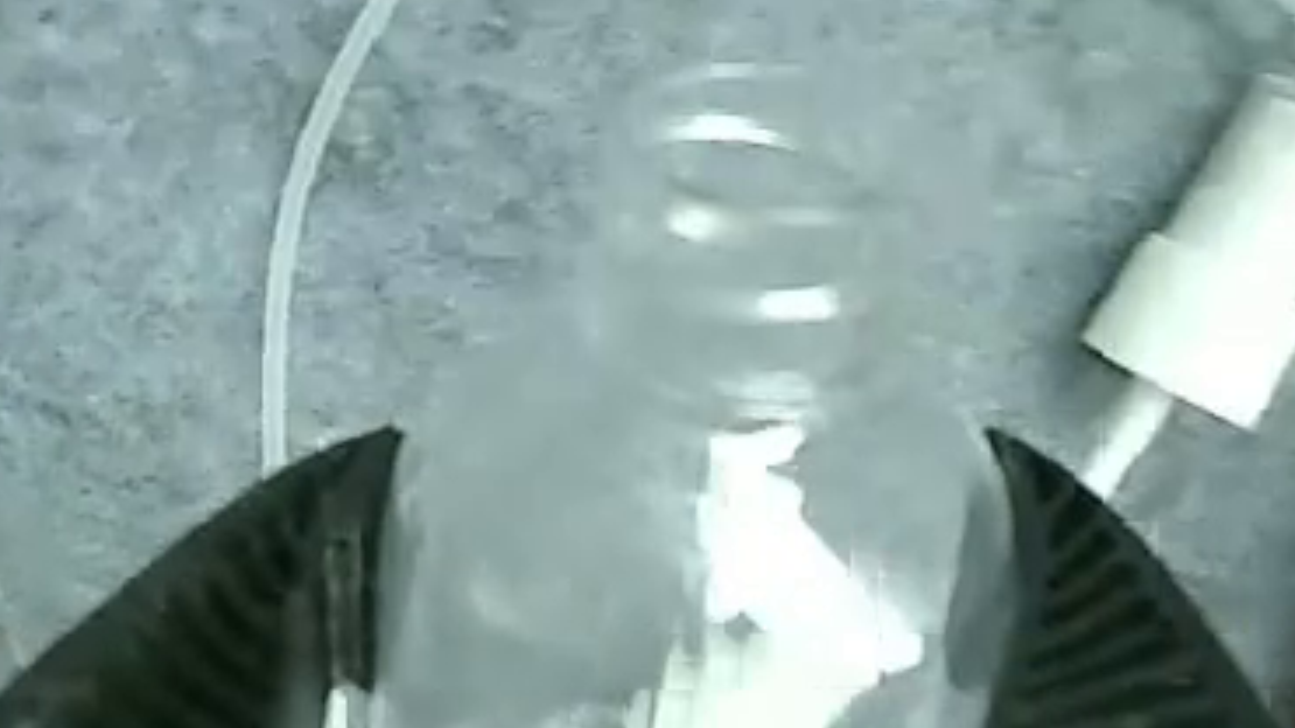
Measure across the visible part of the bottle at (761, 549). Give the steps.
Physical size ≈ 4.3 cm
Edges: (386, 542), (1009, 554)
Size in the image = √((1009 − 386)² + (554 − 542)²) = 623 px
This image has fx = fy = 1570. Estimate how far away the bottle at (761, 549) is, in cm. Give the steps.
Depth = focal length × physical size ÷ size in the image = 1570 × 4.3 ÷ 623 = 10.8 cm
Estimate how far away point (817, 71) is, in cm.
20.5
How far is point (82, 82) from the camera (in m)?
0.20
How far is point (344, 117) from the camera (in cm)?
20.3
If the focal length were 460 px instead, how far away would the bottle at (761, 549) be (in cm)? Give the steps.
Depth = focal length × physical size ÷ size in the image = 460 × 4.3 ÷ 623 = 3.2 cm
